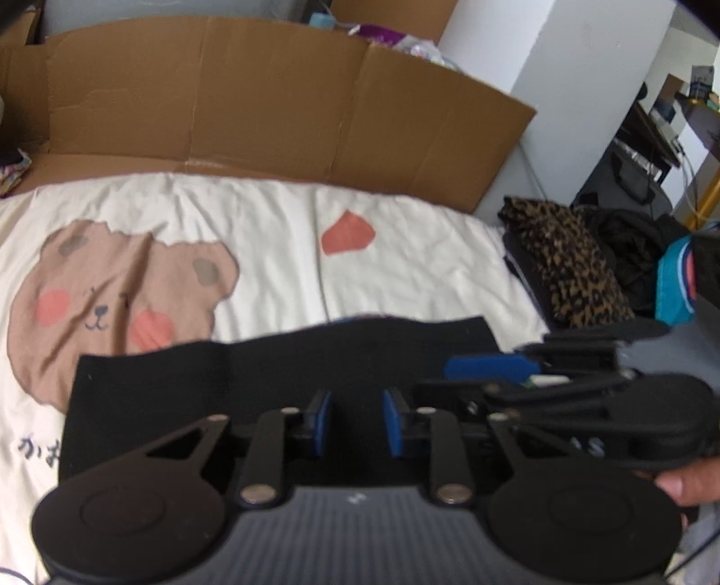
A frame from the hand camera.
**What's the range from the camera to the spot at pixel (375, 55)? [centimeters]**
~29.2 cm.

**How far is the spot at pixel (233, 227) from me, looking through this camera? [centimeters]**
~30.5 cm.

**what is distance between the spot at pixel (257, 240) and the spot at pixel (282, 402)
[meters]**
~0.186 m.

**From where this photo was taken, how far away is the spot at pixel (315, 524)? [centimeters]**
~5.1 cm.

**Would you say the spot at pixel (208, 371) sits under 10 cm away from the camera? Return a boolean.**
False

